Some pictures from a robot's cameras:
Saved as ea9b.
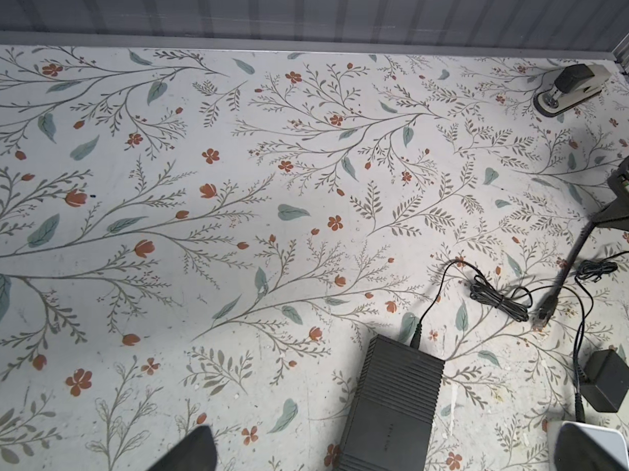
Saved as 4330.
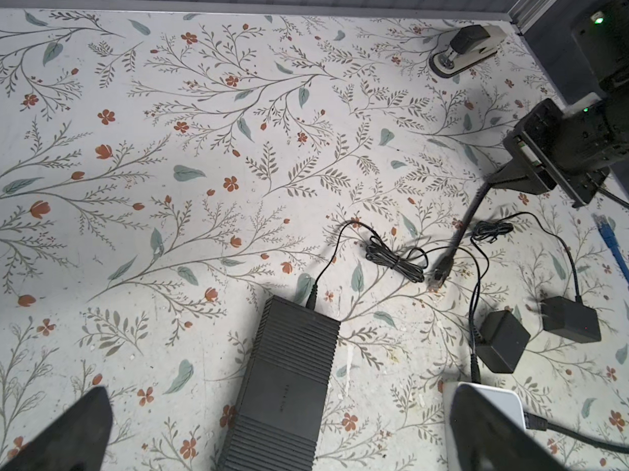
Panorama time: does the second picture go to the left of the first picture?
No
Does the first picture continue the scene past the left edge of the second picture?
Yes
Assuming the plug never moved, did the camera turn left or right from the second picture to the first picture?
Left
